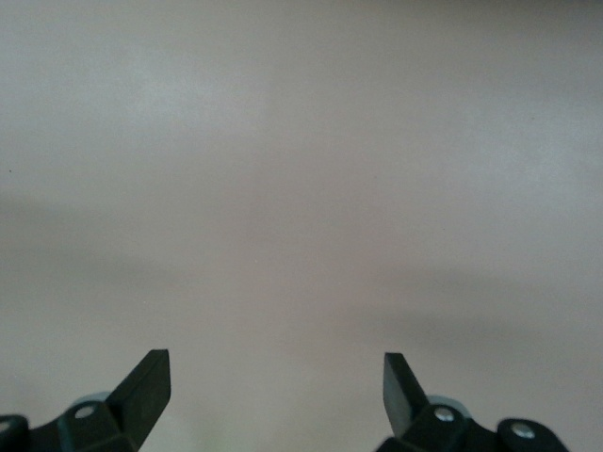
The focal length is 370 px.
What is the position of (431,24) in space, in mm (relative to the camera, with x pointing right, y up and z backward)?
(176, 279, -497)

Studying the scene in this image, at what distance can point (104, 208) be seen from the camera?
564 millimetres

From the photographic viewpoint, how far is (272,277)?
1.867 feet

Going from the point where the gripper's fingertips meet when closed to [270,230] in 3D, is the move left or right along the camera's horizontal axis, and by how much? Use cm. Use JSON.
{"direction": "left", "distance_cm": 3.9}

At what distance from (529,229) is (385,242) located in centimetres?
21.3

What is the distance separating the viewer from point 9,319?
604 mm

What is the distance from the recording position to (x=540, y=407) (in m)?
0.581

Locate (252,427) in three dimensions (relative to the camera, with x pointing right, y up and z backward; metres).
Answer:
(-0.088, -0.340, -0.615)

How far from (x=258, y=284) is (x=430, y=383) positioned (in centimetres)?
31.9

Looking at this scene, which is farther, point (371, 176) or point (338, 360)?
point (338, 360)

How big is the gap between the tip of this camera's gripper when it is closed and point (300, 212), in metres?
0.395

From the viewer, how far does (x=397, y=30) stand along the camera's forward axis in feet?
1.641

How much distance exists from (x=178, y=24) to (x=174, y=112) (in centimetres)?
12.2

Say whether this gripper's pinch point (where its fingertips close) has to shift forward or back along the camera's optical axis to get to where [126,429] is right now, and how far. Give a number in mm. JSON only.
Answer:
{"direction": "back", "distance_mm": 48}

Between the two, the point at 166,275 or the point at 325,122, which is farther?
the point at 166,275

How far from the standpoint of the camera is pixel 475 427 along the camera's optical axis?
0.107m

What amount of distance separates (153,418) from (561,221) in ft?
1.953

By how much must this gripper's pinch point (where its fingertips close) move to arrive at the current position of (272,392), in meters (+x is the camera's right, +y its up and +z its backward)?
(-0.041, -0.214, -0.439)

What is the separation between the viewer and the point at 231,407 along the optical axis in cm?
61.1

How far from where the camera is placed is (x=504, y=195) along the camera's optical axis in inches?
20.88

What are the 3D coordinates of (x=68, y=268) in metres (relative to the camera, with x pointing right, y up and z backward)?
(-0.380, -0.067, -0.584)

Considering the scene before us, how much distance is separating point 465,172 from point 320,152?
21.3 centimetres

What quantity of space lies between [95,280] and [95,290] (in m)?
0.018

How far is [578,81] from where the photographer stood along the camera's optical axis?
1.638ft

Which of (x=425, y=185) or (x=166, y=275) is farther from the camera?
(x=166, y=275)
